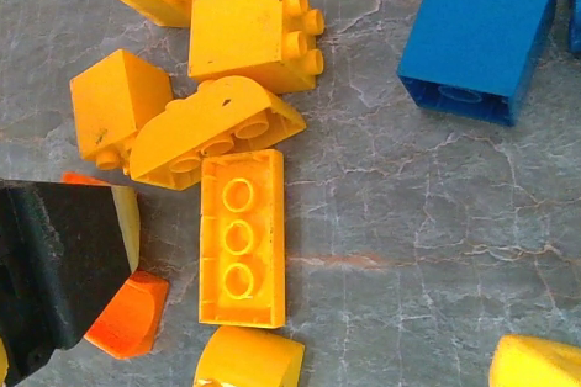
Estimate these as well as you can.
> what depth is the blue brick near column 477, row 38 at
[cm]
Roughly 13.0 cm.
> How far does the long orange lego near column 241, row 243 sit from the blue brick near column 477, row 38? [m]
Around 0.104 m.
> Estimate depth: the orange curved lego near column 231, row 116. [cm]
Maybe 16.7 cm.
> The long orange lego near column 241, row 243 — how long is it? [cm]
close to 6.4 cm
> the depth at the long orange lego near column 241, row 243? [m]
The long orange lego near column 241, row 243 sits about 0.182 m away.
